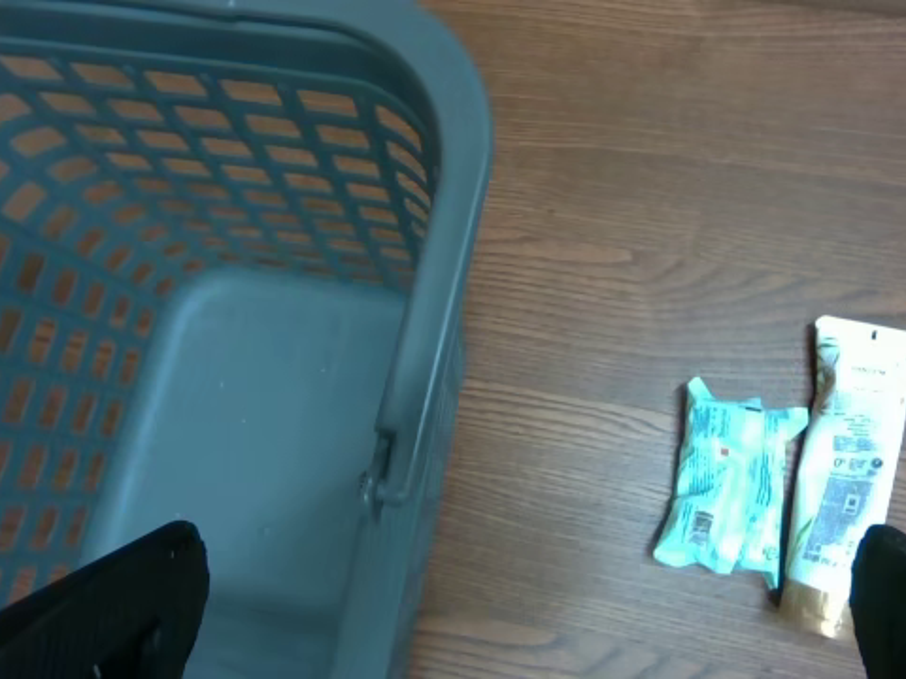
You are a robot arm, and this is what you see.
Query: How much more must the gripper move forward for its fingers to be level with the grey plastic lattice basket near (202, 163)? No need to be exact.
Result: ~26 cm.
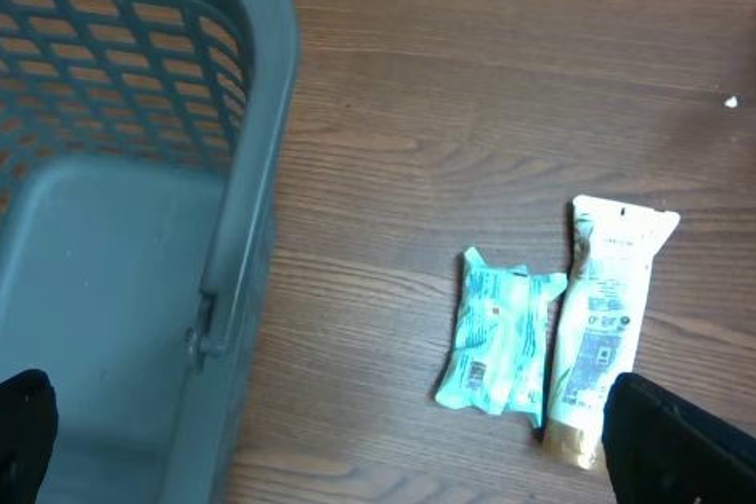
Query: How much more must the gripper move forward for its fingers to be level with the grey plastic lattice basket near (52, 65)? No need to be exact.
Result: ~26 cm.
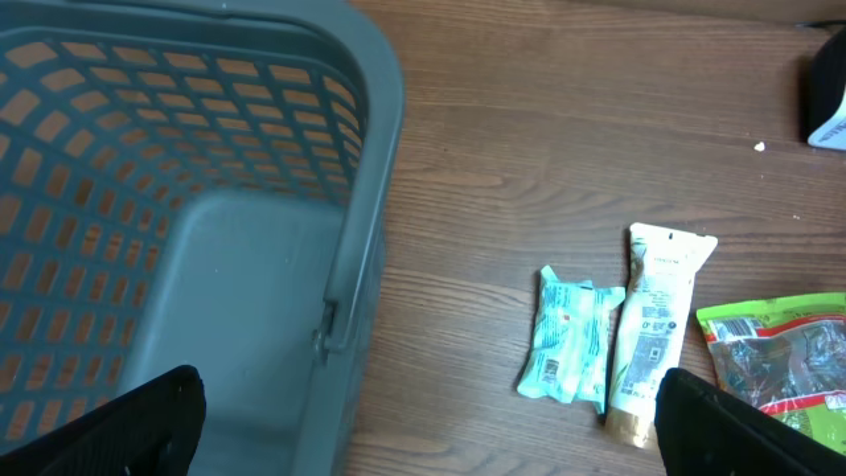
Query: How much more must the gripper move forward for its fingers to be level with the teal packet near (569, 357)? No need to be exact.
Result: ~24 cm.
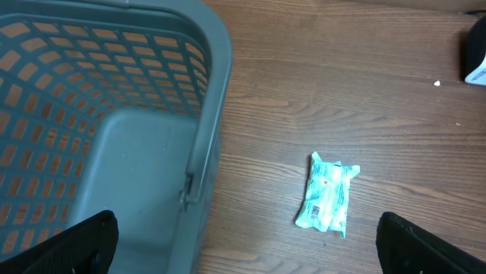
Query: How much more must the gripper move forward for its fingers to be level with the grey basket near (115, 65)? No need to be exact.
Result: ~26 cm.
